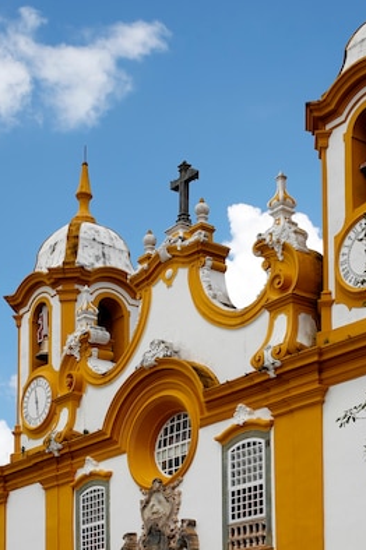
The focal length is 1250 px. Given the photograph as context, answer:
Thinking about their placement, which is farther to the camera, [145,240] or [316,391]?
[145,240]

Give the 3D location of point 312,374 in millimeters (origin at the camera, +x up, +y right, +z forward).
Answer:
(-1729, 2236, 21595)

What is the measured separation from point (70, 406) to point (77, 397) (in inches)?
13.8

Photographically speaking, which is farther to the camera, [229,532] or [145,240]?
[145,240]

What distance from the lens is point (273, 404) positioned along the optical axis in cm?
2253

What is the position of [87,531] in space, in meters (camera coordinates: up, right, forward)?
(-5.73, -2.14, 27.91)

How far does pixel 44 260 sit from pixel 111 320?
242 cm

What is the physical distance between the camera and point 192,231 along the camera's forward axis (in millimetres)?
26072

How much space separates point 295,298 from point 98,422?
304 inches

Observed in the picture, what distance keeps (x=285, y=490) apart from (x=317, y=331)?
2927 mm

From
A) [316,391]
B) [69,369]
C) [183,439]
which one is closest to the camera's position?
[316,391]

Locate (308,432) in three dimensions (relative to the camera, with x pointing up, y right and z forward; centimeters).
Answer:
(-273, 217, 2161)

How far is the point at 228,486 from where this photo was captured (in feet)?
76.8

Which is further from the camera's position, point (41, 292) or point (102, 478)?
point (41, 292)

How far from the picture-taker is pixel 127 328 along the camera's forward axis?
32220 mm

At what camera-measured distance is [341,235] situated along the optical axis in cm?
2216

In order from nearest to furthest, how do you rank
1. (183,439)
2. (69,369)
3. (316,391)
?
(316,391) < (183,439) < (69,369)

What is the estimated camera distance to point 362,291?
21.3 metres

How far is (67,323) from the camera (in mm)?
31663

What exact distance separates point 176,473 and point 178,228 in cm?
529

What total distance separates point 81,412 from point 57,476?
1629 millimetres

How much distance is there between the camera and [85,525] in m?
28.0

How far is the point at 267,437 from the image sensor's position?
891 inches
